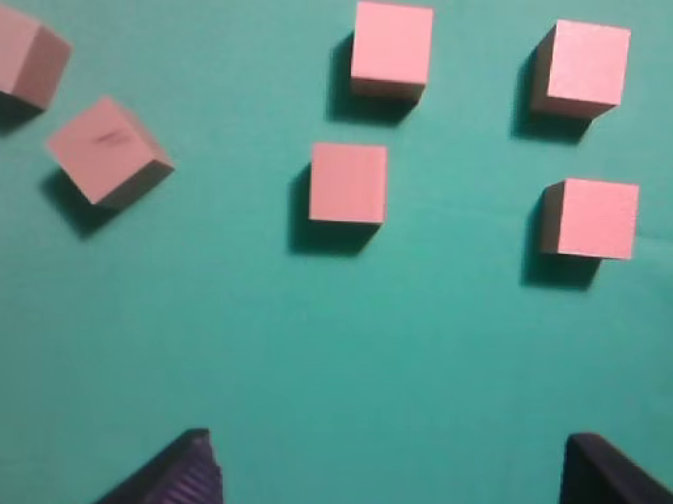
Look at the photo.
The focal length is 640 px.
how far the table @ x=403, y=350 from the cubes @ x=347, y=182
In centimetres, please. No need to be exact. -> 8 centimetres.
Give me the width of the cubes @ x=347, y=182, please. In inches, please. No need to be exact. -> 1 inch.
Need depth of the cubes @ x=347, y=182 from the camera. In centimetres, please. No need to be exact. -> 25 centimetres.
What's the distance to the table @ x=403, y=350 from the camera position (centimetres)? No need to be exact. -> 28 centimetres.
